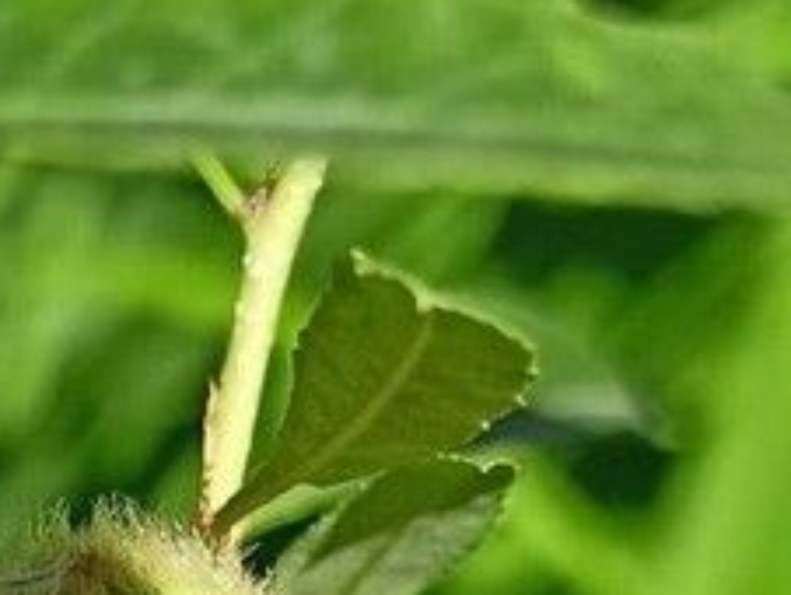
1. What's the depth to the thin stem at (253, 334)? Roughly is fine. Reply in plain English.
The thin stem at (253, 334) sits about 17 centimetres away.
